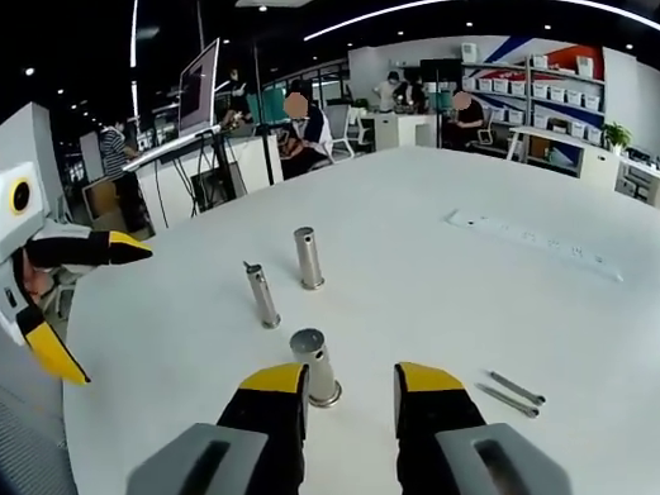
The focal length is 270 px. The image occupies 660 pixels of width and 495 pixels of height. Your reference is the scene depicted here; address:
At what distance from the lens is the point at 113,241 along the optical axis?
0.603 ft

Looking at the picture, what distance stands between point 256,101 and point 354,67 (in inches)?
195.70

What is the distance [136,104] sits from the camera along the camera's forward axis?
3134 millimetres

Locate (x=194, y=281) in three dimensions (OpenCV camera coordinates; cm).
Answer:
(-17.7, 4.5, 31.7)

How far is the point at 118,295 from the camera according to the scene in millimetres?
300

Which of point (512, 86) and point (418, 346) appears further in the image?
point (512, 86)

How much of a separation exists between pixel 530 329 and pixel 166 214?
2.125 meters

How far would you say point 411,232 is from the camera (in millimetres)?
367

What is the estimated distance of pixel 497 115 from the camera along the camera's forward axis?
3.741m

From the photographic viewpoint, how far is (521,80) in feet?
10.244

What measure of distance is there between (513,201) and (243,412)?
0.548 m

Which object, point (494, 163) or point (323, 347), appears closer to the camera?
point (323, 347)

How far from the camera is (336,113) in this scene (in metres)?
2.509

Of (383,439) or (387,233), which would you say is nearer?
(383,439)

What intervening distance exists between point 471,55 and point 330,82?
125.70 inches

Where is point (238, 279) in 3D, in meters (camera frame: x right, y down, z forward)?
(-0.111, 0.038, 0.312)

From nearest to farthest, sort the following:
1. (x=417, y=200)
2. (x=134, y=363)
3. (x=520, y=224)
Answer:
(x=134, y=363) → (x=520, y=224) → (x=417, y=200)

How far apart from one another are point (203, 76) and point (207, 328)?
66.0 cm

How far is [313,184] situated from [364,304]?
1.406ft

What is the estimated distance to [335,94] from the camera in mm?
5350

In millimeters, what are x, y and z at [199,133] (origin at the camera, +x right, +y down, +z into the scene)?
(-303, -263, 528)

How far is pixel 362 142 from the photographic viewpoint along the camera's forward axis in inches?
141.51

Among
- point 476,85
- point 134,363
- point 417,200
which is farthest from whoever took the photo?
point 476,85
